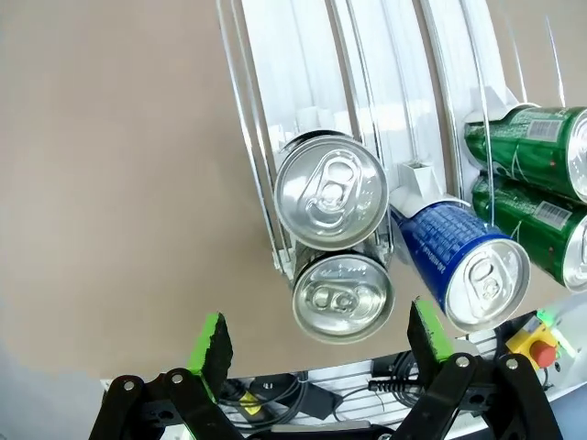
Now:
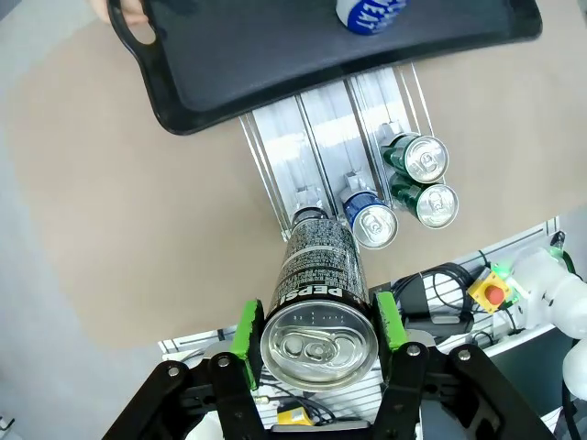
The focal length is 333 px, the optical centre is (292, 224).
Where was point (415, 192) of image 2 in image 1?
[556, 218]
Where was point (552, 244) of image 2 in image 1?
out of view
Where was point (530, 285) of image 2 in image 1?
[579, 341]
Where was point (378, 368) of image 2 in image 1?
hidden
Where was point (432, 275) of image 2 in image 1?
hidden
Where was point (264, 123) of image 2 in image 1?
[267, 51]
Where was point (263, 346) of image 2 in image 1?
moved
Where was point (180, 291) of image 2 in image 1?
[107, 316]
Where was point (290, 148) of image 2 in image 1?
[308, 101]
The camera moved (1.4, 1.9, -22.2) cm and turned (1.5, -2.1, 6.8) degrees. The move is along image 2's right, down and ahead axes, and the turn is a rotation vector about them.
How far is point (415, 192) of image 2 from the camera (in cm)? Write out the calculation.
Same point in image 1: (556, 218)
Lens distortion: too large to triangulate
Estimated depth: about 36.5 cm
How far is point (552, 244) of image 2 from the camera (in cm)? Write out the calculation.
Same point in image 1: out of view, so can't triangulate
Estimated depth: about 64.4 cm
